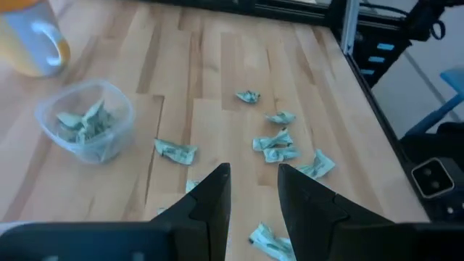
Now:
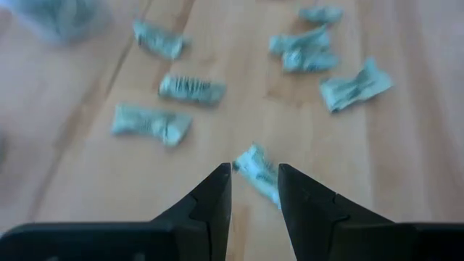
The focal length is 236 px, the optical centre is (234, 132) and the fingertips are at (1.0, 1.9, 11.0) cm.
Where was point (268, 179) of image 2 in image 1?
[275, 246]
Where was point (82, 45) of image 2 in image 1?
[115, 163]
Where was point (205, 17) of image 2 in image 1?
[203, 127]
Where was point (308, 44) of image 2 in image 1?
[279, 143]
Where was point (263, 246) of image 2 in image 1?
out of view
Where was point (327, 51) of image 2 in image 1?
[291, 147]
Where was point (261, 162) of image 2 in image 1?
[268, 235]
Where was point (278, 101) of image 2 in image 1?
[267, 187]
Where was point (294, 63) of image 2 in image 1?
[273, 157]
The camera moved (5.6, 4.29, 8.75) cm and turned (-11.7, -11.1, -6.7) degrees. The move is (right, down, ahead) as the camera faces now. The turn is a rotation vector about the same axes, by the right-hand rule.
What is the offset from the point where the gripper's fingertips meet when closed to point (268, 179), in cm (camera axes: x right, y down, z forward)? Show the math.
Same point in image 1: (275, 246)
Lens distortion: small
Without the rotation = (275, 246) rotated by (11.7, 11.1, 6.7) degrees = (308, 201)
Disparity in x = 308 - 268 = 40 px
Pixels from centre = 308 - 234 = 74 px
Depth = (focal length · move right - pixels from centre · move ahead) / disparity = (236 · 5.6 - 74 · 8.75) / 40 = (1321.6 - 647.5) / 40 = 674.1 / 40 = 16.9 cm
Right of the camera = (x - centre x) · depth / focal length = (268 - 234) · 16.9 / 236 = 2.4 cm
Down from the camera = (y - centre y) · depth / focal length = (179 - 132) · 16.9 / 236 = 3.4 cm
From the fingertips = (right, down, depth) - fingertips = (2.4, 3.4, 16.9) - (1.0, 1.9, 11.0) = (1.4, 1.5, 5.9) cm
Would closing now pinch that exact spot? no
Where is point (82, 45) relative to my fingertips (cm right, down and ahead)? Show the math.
Same point in image 1: (115, 163)
Lens distortion: small
Without the rotation = (115, 163) rotated by (11.7, 11.1, 6.7) degrees = (168, 104)
Disparity in x = 168 - 82 = 86 px
Pixels from centre = 168 - 234 = -66 px
Depth = (focal length · move right - pixels from centre · move ahead) / disparity = (236 · 5.6 - (-66) · 8.75) / 86 = (1321.6 - (-577.5)) / 86 = 1899.1 / 86 = 22.1 cm
Right of the camera ≈ -14.4 cm
Down from the camera ≈ -8.3 cm
From the fingertips = (right, down, depth) - fingertips = (-14.4, -8.3, 22.1) - (1.0, 1.9, 11.0) = (-15.4, -10.2, 11.1) cm
Would closing now pinch that exact spot? no
